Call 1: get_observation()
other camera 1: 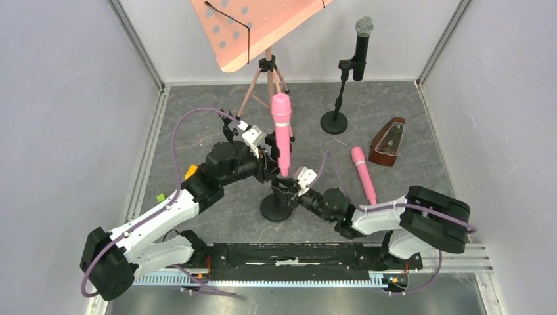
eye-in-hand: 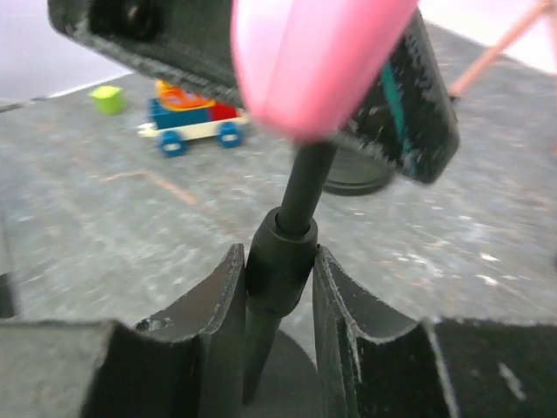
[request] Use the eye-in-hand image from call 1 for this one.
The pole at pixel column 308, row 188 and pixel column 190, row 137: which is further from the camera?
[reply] pixel column 190, row 137
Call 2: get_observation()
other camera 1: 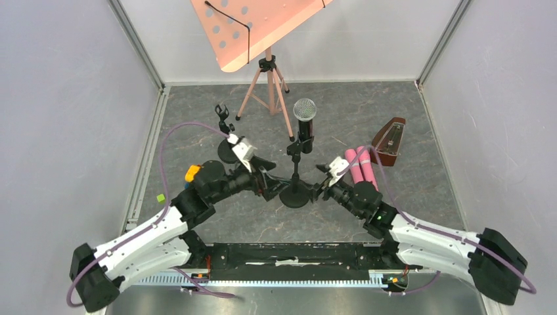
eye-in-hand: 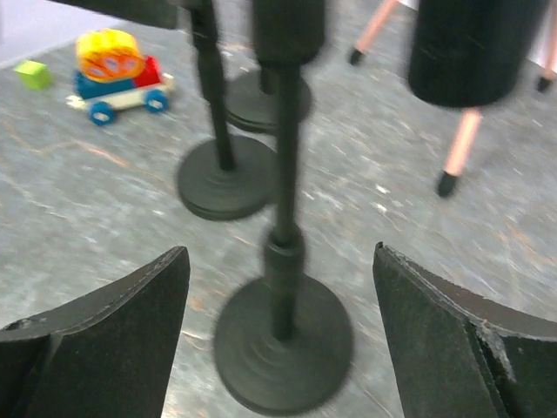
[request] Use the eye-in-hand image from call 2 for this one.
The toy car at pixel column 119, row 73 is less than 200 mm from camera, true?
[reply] No.
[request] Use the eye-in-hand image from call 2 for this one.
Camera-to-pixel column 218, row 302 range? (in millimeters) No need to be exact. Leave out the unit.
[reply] 314
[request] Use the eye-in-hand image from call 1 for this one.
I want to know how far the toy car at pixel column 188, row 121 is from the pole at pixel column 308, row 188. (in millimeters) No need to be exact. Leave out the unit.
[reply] 330
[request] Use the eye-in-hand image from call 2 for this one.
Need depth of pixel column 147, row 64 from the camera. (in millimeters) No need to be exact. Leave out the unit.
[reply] 439
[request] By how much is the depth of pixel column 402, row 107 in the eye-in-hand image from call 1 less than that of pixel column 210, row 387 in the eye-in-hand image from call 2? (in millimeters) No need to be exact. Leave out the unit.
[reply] 193
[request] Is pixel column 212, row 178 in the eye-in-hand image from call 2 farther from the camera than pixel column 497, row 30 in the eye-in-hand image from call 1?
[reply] No.
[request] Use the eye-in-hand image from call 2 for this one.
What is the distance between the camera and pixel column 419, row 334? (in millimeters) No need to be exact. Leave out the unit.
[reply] 98
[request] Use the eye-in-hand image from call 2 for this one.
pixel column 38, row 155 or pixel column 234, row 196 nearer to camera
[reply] pixel column 234, row 196
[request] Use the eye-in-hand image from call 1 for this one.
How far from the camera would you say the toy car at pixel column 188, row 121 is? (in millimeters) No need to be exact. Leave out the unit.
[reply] 410
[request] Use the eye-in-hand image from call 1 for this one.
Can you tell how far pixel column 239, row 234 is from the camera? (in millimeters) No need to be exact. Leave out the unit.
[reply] 345
